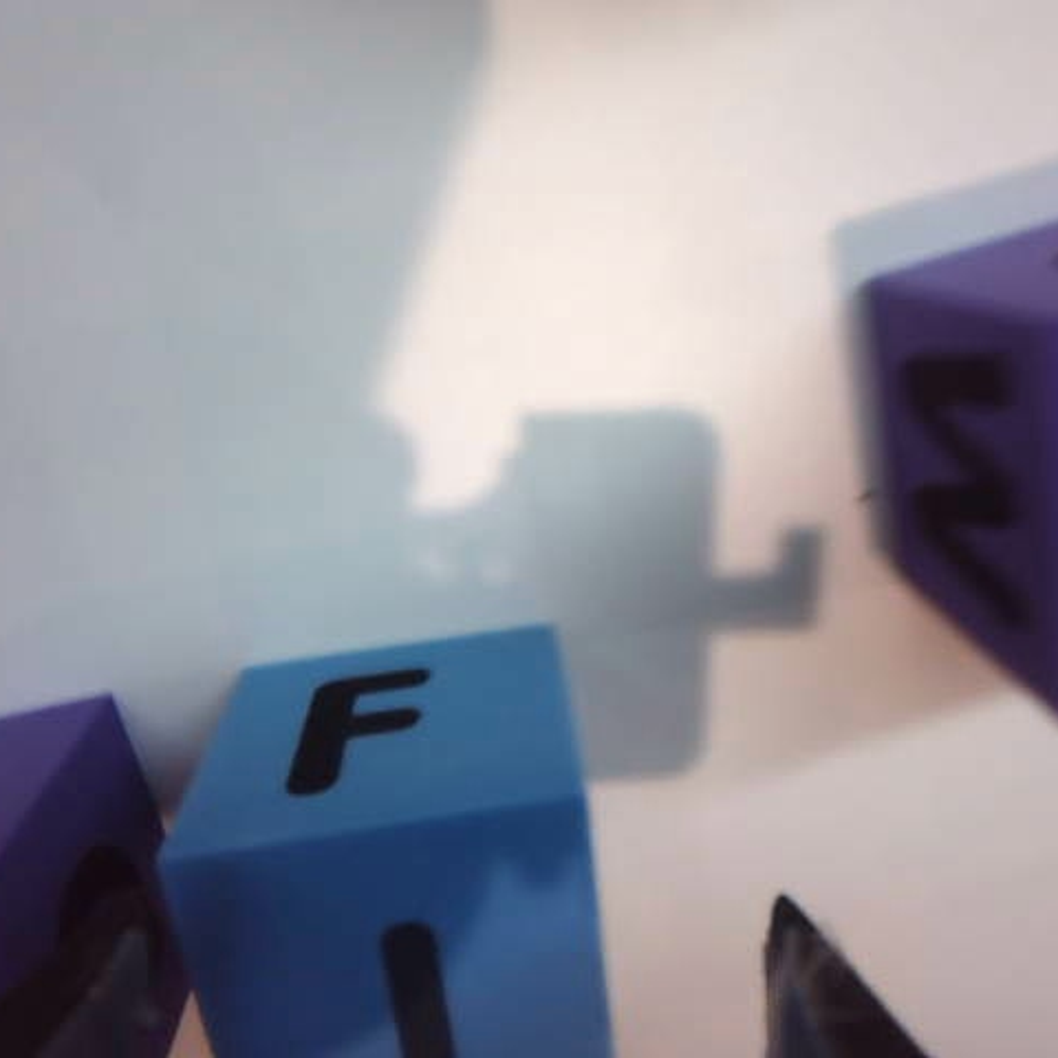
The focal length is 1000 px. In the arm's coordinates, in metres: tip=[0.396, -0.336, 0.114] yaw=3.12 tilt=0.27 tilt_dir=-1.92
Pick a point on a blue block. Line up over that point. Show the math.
Blue block: pixel (382, 865)
Spot straight below the gripper: (458, 796)
Gap right in the image ≈ -0.009 m
Gap up in the image ≈ -0.007 m
Image right, in the arm's axes = (cos(yaw), sin(yaw)) = (cos(3.12), sin(3.12)) = (-1.000, 0.022)
Image up, in the arm's axes = (-sin(yaw), cos(yaw)) = (-0.022, -1.000)
Move = gap right · image right + gap up · image up = -0.009 · (-1.000, 0.022) + (-0.007) · (-0.022, -1.000) = (0.009, 0.007) m
Goal = tip + move = (0.396, -0.336) + (0.009, 0.007) = (0.405, -0.329) m
Length of the move = √(0.009² + 0.007²) = 0.011 m
Lined up before moving (within 0.02 m)? 0.011 < 0.02, so yes
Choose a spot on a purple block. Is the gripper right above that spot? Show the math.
Purple block: pixel (1056, 362)
Spot straight below the gripper: (458, 796)
Gap right in the image ≈ 0.061 m
Gap up in the image ≈ 0.053 m
Image right, in the arm's axes = (cos(yaw), sin(yaw)) = (cos(3.12), sin(3.12)) = (-1.000, 0.022)
Image up, in the arm's axes = (-sin(yaw), cos(yaw)) = (-0.022, -1.000)
Move = gap right · image right + gap up · image up = 0.061 · (-1.000, 0.022) + 0.053 · (-0.022, -1.000) = (-0.062, -0.052) m
Goal = tip + move = (0.396, -0.336) + (-0.062, -0.052) = (0.334, -0.388) m
Length of the move = √((-0.062)² + (-0.052)²) = 0.081 m
Lined up (within 0.02 m)? 0.081 ≥ 0.02, so no
